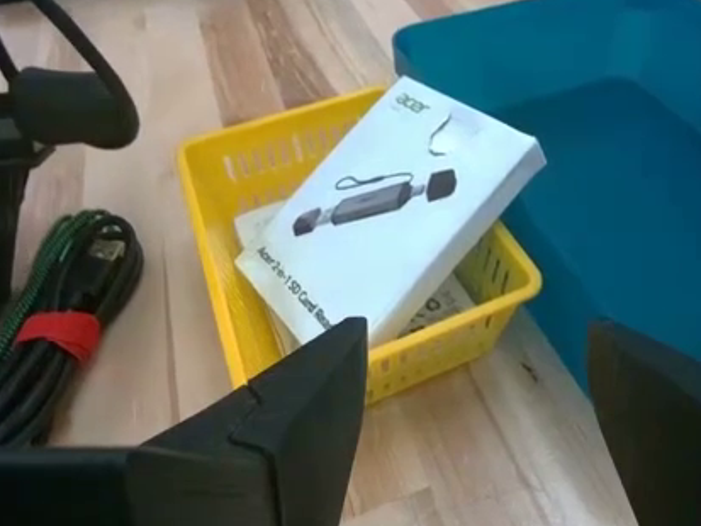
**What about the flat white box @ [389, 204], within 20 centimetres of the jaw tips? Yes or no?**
yes

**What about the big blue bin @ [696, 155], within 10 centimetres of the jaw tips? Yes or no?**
no

